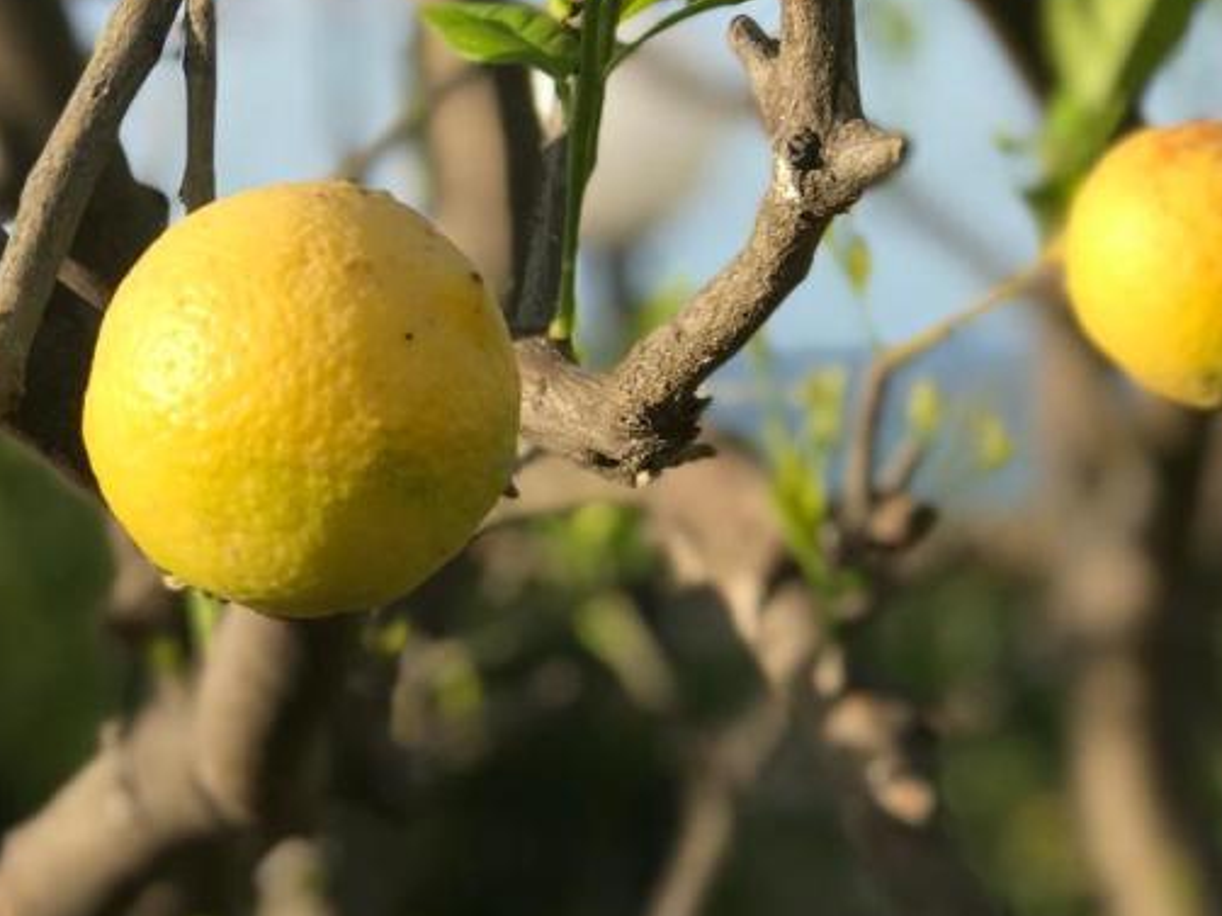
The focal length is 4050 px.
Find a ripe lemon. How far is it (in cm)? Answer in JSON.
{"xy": [302, 399], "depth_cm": 55.0}
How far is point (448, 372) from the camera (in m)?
0.56
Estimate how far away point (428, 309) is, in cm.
56.1
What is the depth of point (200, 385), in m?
0.55
